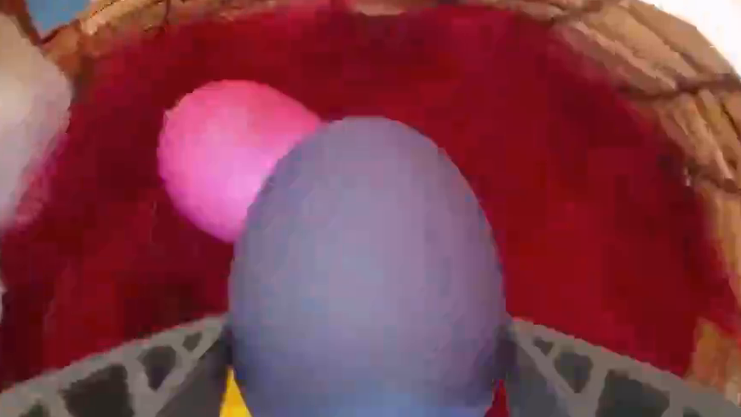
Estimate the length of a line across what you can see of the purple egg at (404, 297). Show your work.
Physical size: about 3.9 cm
Edges: (230, 315), (502, 288)
Size in the image = sqrt((502 - 230)^2 + (315 - 288)^2) = 273 px
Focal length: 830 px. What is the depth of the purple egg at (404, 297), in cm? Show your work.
Distance from the camera = focal length * physical size / size in the image = 830 * 3.9 / 273 = 11.9 cm
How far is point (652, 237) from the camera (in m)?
0.202
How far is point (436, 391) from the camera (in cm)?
11.1
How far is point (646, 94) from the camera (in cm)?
22.2
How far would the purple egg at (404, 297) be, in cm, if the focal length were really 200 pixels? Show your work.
Distance from the camera = focal length * physical size / size in the image = 200 * 3.9 / 273 = 2.9 cm
